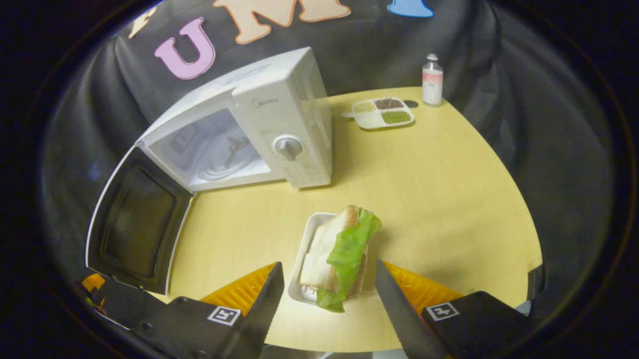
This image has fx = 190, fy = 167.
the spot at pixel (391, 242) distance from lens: 25.8 cm.
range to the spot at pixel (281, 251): 29.8 cm.
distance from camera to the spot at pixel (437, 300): 6.9 cm.
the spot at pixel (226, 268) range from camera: 29.9 cm.
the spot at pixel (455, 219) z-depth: 24.4 cm.
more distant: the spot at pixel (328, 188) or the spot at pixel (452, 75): The spot at pixel (452, 75).
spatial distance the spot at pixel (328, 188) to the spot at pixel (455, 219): 23.8 cm.
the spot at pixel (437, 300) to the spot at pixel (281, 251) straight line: 27.1 cm.
